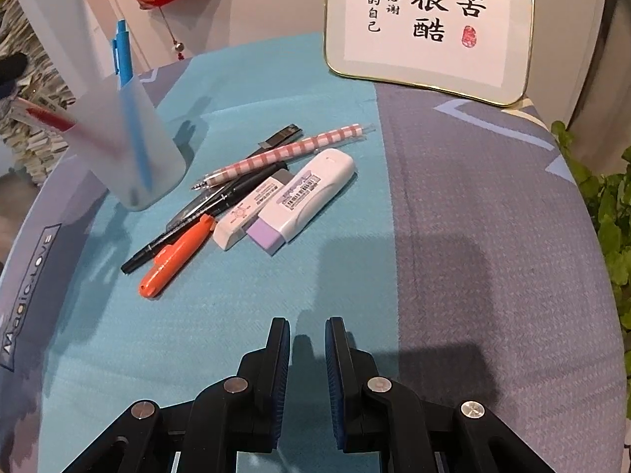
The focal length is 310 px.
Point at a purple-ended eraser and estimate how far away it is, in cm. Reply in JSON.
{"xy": [263, 234], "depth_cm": 17.4}
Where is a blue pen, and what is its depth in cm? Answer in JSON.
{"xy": [122, 59], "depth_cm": 15.7}
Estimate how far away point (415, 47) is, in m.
0.217
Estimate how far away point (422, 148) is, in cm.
20.1
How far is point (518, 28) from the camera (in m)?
0.161
